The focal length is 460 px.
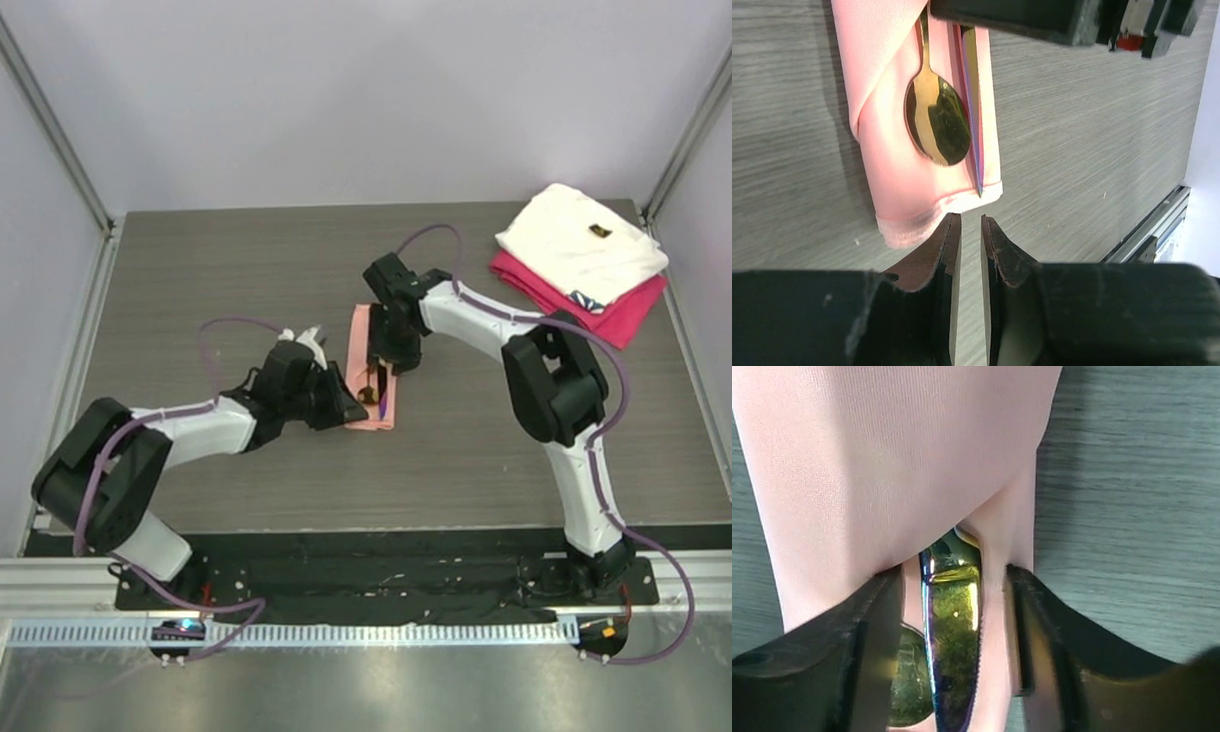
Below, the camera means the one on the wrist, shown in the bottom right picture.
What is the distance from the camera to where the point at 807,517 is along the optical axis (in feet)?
0.458

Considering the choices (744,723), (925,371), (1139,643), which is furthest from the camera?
(1139,643)

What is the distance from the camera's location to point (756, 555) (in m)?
0.177

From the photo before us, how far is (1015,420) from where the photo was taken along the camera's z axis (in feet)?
0.393

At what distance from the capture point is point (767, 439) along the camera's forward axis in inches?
5.05

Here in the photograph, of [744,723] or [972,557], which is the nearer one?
[744,723]

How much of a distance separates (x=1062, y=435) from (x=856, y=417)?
0.176ft

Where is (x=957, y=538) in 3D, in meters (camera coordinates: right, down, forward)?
(-0.006, -0.003, 0.136)

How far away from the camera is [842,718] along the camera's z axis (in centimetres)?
8.3

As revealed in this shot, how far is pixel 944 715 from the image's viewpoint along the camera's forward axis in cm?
16.1

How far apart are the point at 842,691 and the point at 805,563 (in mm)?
80

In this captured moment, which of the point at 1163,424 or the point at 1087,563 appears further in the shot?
the point at 1087,563

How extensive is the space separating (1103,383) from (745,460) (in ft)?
0.374

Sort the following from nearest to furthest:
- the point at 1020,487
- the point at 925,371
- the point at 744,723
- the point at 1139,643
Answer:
the point at 744,723 < the point at 925,371 < the point at 1020,487 < the point at 1139,643

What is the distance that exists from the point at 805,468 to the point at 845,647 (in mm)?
65

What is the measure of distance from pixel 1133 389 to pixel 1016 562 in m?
0.061

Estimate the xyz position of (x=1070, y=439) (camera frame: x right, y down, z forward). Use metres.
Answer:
(0.025, -0.029, 0.122)

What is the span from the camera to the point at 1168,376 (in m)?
0.107

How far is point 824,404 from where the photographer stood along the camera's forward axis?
115 millimetres

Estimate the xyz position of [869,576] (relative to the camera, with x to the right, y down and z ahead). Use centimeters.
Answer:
(-3.3, 0.9, 14.5)

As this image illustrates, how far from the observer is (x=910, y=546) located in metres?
0.138

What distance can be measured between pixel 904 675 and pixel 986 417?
0.357 feet
